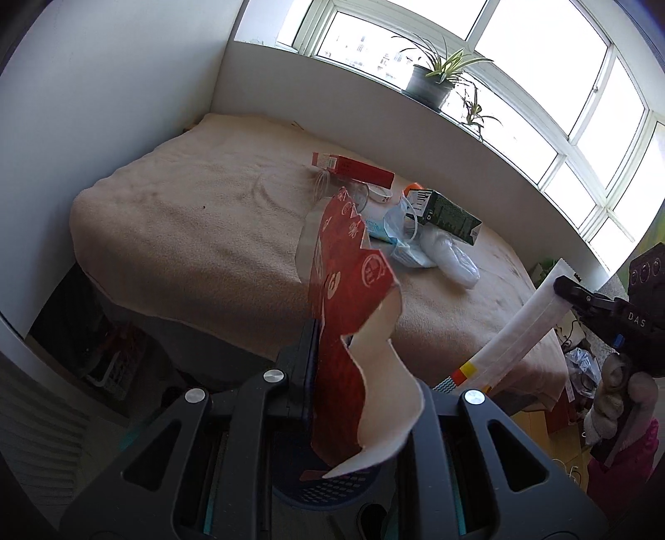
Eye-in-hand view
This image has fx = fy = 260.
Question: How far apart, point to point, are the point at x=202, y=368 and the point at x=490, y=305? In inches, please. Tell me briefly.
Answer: Around 16.7 inches, point to point.

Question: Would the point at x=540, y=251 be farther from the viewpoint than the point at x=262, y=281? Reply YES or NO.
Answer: YES.

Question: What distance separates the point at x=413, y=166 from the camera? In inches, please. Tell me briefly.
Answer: 21.8 inches or so.

